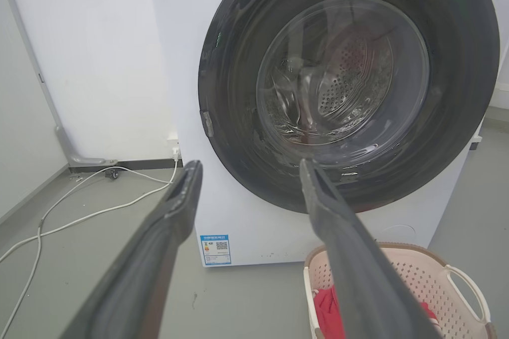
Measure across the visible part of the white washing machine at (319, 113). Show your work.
Actual size: about 55.7 cm
Endpoints: (176, 123), (487, 103)
Apparent size = sqrt((487 - 176)^2 + (123 - 103)^2) = 312 px
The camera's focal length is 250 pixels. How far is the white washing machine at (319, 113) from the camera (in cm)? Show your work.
Depth = focal length * actual size / apparent size = 250 * 55.7 / 312 = 44.6 cm
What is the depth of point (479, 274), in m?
0.621
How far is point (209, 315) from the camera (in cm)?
58.2
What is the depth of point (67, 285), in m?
0.667
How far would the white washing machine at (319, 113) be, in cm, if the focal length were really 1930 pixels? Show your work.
Depth = focal length * actual size / apparent size = 1930 * 55.7 / 312 = 344.6 cm
